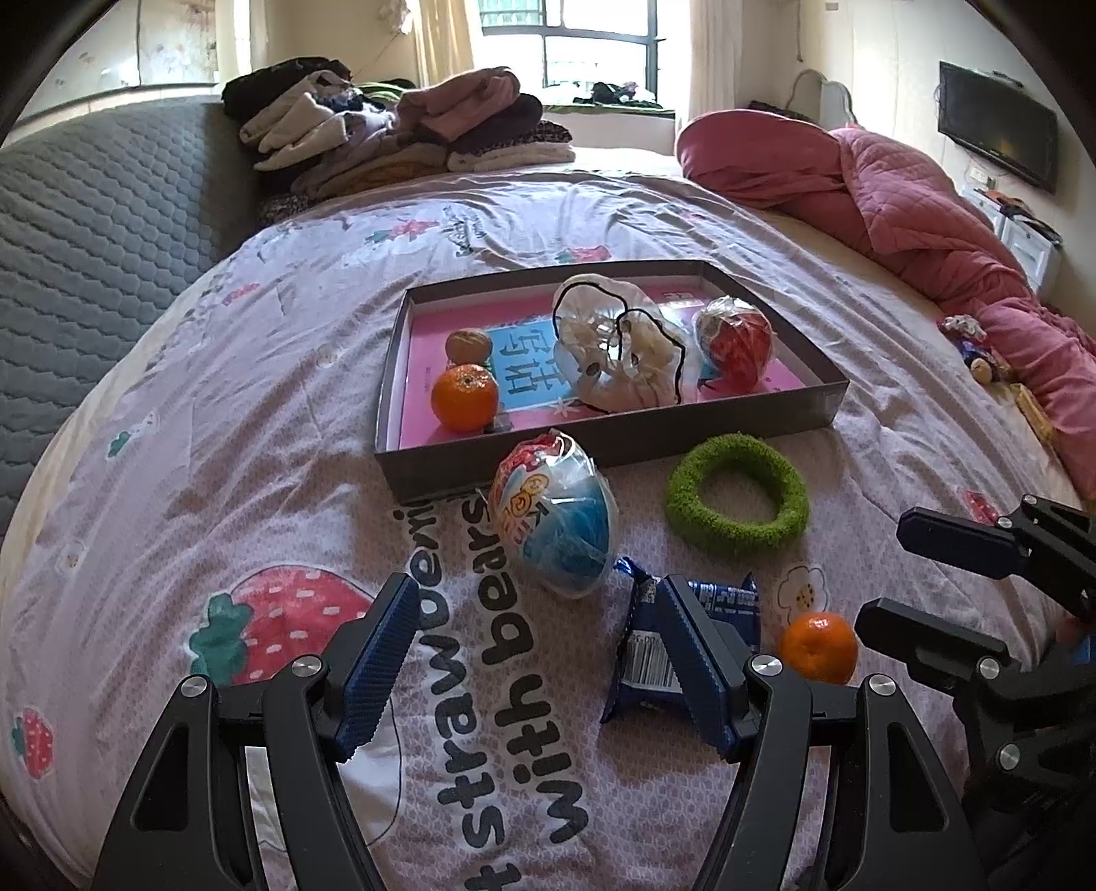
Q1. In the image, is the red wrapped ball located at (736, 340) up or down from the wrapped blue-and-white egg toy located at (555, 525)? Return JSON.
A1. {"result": "up"}

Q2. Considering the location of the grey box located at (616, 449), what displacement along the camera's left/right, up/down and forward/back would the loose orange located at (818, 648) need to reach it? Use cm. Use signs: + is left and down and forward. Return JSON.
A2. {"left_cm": 7.1, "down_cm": -8.3, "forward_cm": 9.2}

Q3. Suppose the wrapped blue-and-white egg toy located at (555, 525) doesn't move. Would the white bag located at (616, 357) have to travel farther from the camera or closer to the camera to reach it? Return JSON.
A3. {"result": "closer"}

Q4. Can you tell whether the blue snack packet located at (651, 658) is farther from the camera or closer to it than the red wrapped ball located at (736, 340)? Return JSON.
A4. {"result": "closer"}

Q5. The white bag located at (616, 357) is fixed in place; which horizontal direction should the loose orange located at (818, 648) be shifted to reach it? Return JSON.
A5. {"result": "left"}

